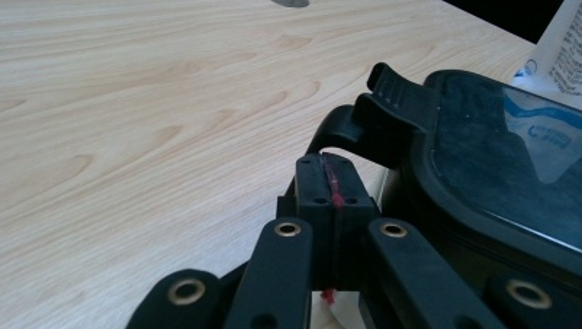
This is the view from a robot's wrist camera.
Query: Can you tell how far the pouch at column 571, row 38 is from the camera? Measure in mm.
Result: ~186 mm
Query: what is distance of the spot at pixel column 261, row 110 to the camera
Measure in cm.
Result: ~21.3 cm
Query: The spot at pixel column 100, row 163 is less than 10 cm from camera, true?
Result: no
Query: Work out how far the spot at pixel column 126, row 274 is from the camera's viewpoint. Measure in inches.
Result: ~5.0 in
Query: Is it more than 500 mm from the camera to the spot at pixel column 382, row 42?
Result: no
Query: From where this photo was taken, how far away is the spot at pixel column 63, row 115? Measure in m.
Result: ~0.179 m
